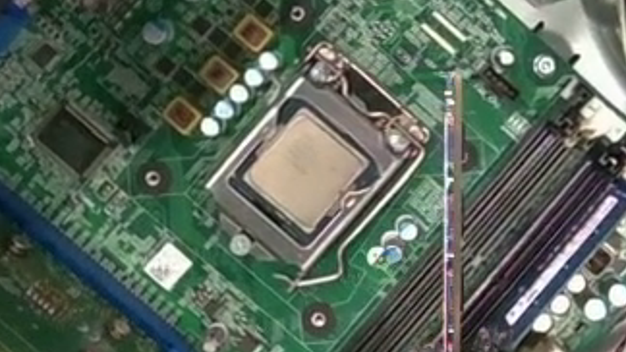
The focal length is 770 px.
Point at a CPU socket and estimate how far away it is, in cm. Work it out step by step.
Pixel: (335, 147)
Endpoints: (258, 241), (381, 89)
Apparent span = √((381 − 258)² + (241 − 89)²) = 196 px
Real span ≈ 6.6 cm
Depth = focal length × real span / apparent span = 770 × 6.6 / 196 = 25.9 cm
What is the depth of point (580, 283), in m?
0.261
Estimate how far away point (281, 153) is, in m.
0.260
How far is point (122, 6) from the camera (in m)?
0.262
